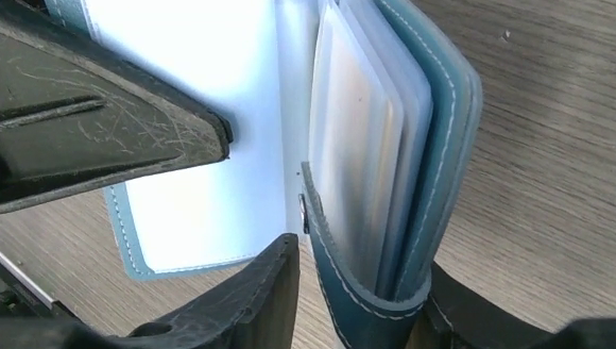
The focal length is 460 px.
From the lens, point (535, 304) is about 0.179 m away.
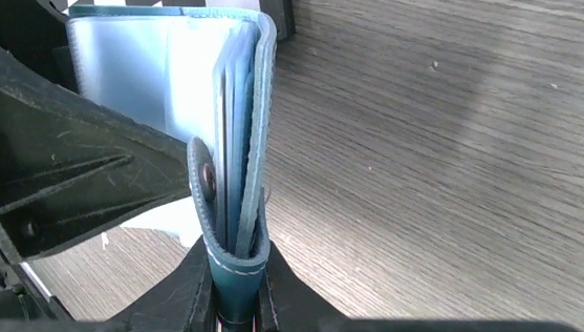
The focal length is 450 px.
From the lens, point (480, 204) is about 0.190 m away.
